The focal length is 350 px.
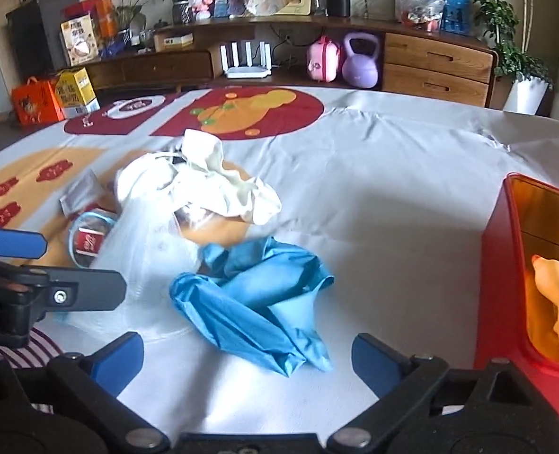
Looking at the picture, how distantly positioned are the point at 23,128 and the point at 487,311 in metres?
2.833

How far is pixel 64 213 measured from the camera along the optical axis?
31.0 cm

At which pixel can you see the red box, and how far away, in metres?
[494, 292], 0.199 metres

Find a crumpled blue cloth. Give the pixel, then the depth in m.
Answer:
(257,296), 0.216 m

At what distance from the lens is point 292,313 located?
0.660ft

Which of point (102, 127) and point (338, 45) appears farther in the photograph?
point (338, 45)

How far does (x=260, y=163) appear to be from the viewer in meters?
0.380

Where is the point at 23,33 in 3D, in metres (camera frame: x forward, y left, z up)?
(1.720, 1.754, 1.433)

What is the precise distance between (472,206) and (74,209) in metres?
0.396

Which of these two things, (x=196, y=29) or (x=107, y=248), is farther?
(x=196, y=29)

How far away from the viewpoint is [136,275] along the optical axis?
0.683 ft

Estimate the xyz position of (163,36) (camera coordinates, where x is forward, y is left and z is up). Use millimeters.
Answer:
(1670, 614, 1067)

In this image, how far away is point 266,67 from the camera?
174.4 centimetres

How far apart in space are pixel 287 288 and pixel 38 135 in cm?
58.0

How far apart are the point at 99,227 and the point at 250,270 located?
0.132 m

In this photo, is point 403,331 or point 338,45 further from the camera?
point 338,45

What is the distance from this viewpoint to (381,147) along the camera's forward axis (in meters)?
0.408

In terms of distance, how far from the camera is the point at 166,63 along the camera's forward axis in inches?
68.47

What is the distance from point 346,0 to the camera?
1.523m
